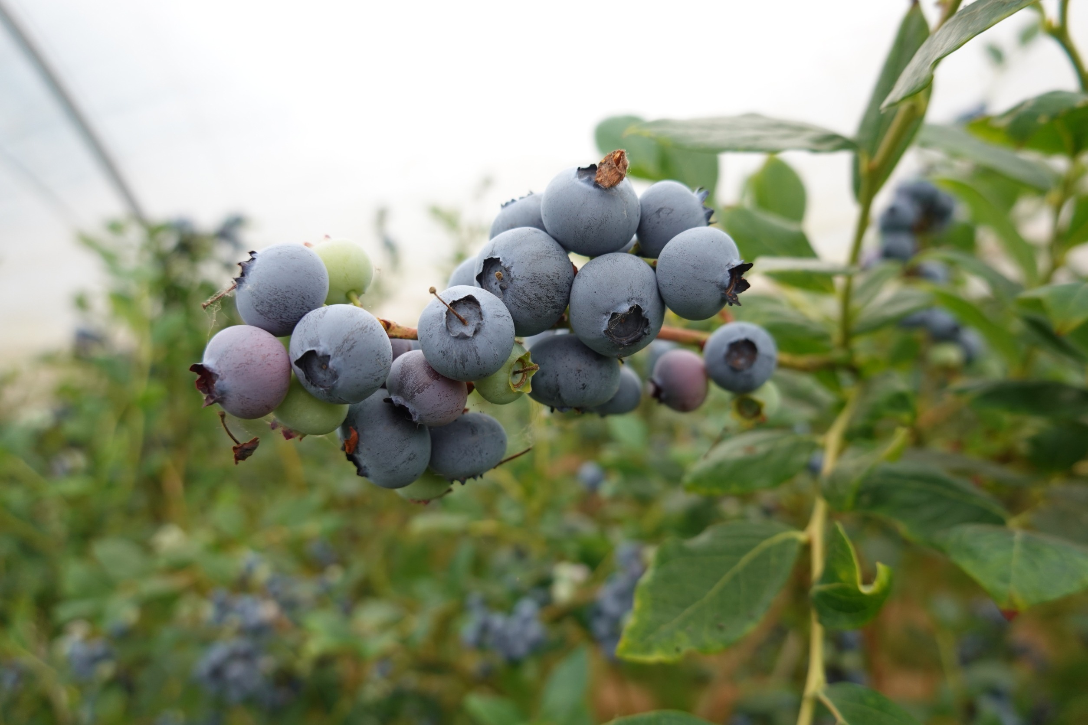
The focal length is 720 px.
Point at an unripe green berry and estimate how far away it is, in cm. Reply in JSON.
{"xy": [308, 412], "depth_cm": 11.0}
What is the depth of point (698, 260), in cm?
10.8
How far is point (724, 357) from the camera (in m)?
0.140
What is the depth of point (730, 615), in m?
0.155
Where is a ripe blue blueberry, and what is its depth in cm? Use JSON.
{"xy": [527, 277], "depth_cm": 11.0}
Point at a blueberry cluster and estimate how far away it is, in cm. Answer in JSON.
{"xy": [483, 329], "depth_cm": 10.4}
